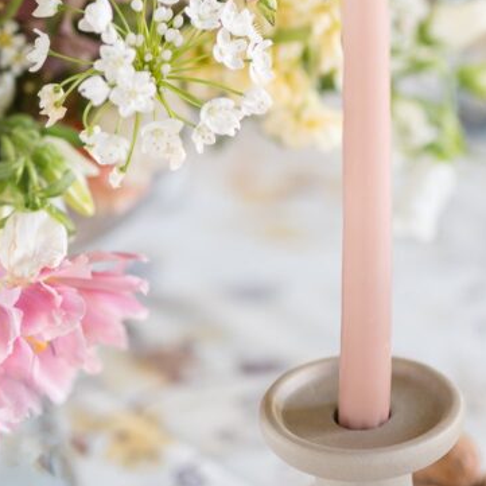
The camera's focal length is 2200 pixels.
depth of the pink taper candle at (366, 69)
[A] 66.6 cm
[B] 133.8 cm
A
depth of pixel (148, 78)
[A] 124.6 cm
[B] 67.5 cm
B
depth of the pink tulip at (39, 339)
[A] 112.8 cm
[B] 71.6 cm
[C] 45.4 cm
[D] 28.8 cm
B
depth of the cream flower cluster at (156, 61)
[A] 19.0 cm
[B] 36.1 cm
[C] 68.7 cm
C
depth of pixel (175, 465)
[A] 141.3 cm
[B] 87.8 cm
B
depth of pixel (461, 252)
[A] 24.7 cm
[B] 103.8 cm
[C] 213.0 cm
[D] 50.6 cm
B
